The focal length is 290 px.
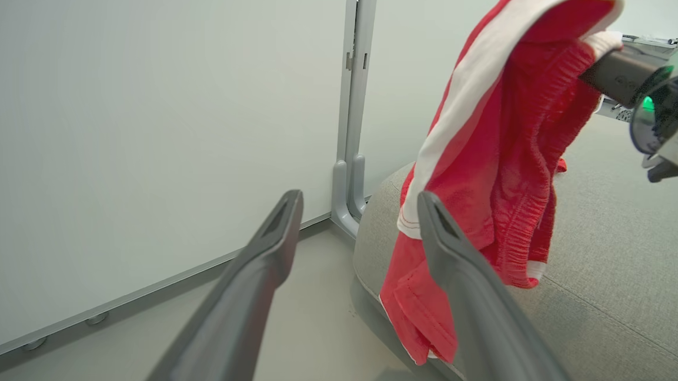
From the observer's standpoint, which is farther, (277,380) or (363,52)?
(363,52)

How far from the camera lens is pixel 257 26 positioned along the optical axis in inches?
20.44

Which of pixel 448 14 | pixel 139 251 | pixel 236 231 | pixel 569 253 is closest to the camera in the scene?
pixel 569 253

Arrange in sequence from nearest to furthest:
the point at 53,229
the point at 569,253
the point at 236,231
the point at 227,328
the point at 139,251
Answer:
1. the point at 227,328
2. the point at 569,253
3. the point at 53,229
4. the point at 139,251
5. the point at 236,231

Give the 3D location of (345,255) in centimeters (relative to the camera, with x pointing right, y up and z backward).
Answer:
(2.0, -18.7, -81.3)

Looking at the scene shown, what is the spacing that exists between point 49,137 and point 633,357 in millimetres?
787

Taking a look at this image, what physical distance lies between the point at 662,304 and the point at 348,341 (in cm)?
50.8

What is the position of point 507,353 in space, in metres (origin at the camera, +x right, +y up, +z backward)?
(0.035, -0.034, -0.055)

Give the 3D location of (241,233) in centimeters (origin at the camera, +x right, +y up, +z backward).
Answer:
(-23.4, -10.3, -69.0)

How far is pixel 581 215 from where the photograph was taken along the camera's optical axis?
384 millimetres

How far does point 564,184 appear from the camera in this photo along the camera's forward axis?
448 millimetres

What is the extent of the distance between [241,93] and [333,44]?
227 millimetres

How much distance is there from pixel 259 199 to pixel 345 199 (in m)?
0.260

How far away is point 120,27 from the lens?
409 mm

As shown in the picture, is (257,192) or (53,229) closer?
(53,229)

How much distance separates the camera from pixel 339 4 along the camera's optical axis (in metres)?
0.592

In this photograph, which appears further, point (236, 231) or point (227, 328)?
point (236, 231)

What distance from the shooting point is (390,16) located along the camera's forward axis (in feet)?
2.226

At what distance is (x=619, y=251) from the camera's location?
327 mm

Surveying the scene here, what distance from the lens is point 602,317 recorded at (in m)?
0.283

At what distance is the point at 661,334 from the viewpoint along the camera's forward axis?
9.92 inches

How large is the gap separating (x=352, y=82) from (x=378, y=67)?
0.084 meters

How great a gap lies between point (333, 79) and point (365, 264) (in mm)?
420
